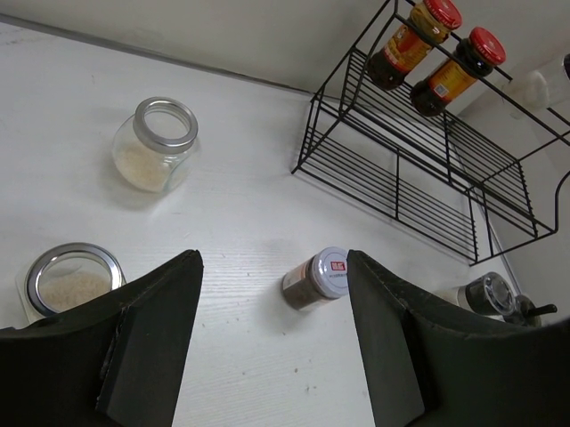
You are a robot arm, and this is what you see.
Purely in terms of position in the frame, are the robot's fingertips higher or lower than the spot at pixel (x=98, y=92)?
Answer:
Lower.
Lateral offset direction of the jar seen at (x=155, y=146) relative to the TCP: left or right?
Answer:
left
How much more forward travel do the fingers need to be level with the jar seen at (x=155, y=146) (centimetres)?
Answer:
21.4
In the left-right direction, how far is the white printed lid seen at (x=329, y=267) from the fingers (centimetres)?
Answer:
5.7 right
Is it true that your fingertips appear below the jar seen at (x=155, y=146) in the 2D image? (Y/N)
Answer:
Y.
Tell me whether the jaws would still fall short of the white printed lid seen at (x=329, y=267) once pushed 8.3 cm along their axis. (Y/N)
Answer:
Y.
